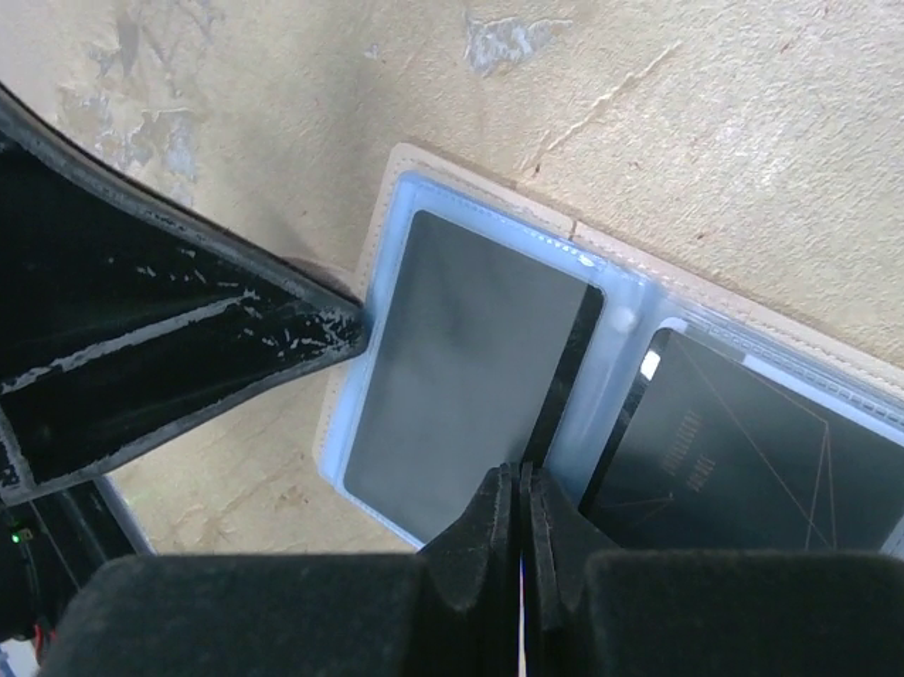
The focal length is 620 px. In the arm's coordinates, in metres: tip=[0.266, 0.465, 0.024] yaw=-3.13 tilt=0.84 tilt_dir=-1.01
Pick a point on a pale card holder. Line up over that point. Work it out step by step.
Pale card holder: at (734, 435)
Going straight down, the gripper lands at: (540, 488)
Offset right in the picture ≈ 0.048 m
Offset up in the picture ≈ 0.017 m
Picture right, in the arm's axes = (cos(yaw), sin(yaw)) = (cos(-3.13), sin(-3.13)) = (-1.000, -0.012)
Picture up, in the arm's axes = (-sin(yaw), cos(yaw)) = (0.012, -1.000)
Move = offset right × picture right + offset up × picture up = 0.048 × (-1.000, -0.012) + 0.017 × (0.012, -1.000) = (-0.048, -0.018) m
New position = tip + move = (0.266, 0.465) + (-0.048, -0.018) = (0.218, 0.447) m
Length of the move = √((-0.048)² + (-0.018)²) = 0.051 m
Already lined up (within 0.02 m)? 0.051 ≥ 0.02, so no
